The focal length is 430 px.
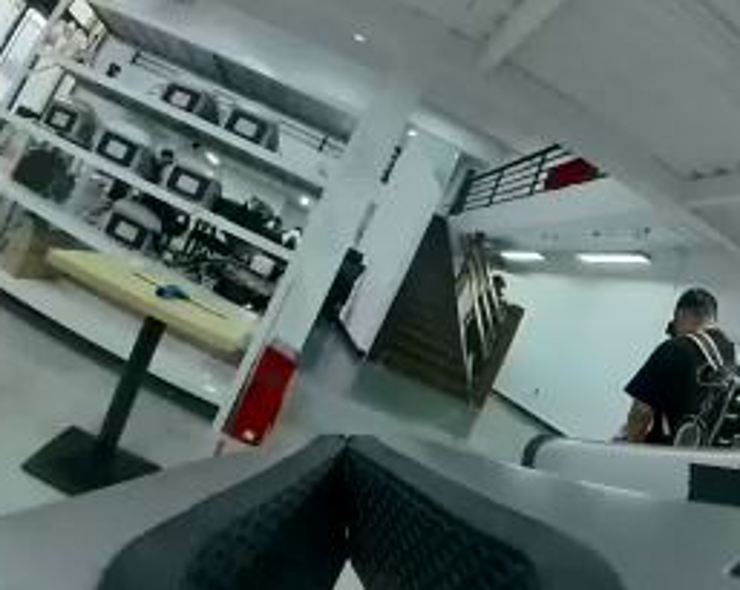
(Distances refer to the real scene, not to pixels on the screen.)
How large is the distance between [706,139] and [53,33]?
4.389 metres

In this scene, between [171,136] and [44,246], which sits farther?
[171,136]

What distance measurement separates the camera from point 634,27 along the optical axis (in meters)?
1.940

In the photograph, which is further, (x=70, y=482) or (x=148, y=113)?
(x=148, y=113)

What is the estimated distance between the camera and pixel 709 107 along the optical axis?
7.340ft

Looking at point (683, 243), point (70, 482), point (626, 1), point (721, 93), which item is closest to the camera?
point (70, 482)

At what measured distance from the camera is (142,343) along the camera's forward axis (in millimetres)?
1364

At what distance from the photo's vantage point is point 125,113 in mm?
2622

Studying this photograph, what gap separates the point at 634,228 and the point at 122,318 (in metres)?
5.196

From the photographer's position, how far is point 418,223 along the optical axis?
16.189ft

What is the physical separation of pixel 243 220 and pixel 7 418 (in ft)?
5.016

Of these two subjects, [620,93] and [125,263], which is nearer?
[125,263]

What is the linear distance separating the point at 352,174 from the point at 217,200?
0.851 m

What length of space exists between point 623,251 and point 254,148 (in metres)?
4.786

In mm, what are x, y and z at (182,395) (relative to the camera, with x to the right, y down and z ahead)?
(-1060, 599, 2377)

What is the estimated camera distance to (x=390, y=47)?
106.92 inches

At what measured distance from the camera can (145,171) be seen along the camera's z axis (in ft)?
7.315

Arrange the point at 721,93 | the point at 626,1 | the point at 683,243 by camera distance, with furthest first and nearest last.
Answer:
the point at 683,243, the point at 721,93, the point at 626,1

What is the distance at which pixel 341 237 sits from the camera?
2.660 metres

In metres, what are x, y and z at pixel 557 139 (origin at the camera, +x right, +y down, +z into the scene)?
(1.428, -1.139, 3.030)

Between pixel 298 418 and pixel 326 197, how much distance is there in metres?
1.427

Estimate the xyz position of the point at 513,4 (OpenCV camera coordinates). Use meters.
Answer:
(0.898, -1.717, 2.214)

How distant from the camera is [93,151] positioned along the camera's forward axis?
207.6 centimetres
